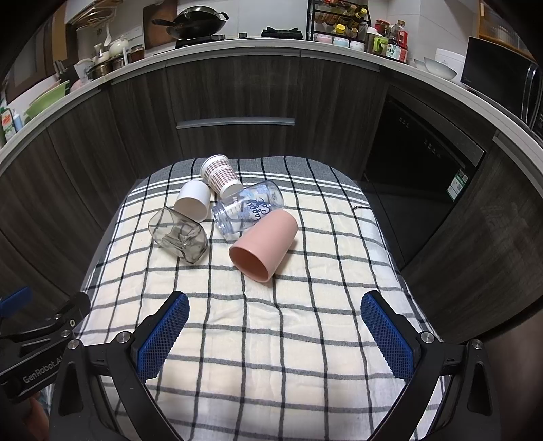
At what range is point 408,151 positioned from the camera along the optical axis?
623 mm

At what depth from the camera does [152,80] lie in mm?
667

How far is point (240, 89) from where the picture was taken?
76.7 centimetres

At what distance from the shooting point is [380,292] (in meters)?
0.31

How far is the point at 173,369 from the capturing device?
226 mm

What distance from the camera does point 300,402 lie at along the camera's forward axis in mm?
211

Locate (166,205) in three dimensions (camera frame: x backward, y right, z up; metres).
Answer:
(-0.433, -0.249, 0.065)

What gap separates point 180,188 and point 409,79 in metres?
0.89

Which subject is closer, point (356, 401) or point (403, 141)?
point (356, 401)

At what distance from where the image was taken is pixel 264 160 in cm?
54.7

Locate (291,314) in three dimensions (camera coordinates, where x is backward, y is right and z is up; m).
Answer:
(-0.296, 0.025, -0.121)

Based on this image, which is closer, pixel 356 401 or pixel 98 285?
pixel 356 401

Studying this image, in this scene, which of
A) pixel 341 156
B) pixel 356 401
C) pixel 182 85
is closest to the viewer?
pixel 356 401

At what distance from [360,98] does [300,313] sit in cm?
96.3

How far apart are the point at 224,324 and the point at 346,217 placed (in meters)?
0.32

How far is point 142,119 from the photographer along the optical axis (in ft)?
2.70

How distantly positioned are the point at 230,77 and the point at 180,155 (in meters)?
0.53

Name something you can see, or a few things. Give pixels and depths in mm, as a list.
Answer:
- checked cloth [271, 339]: 270 mm
- white cup [192, 200]: 358 mm
- patterned paper cup [221, 175]: 410 mm
